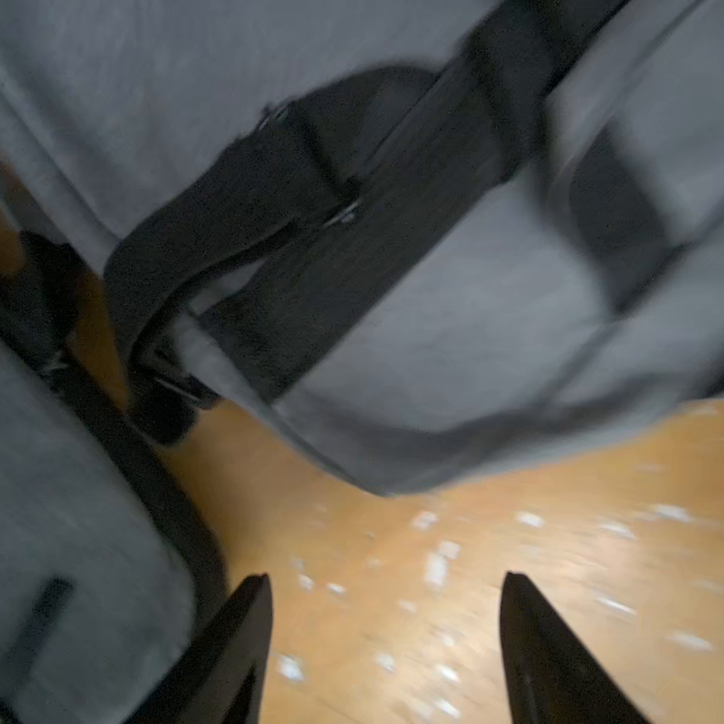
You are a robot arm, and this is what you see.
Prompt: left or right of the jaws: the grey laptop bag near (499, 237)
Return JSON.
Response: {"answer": "right"}

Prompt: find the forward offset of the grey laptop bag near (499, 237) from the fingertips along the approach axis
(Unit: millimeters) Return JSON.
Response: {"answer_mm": 83}

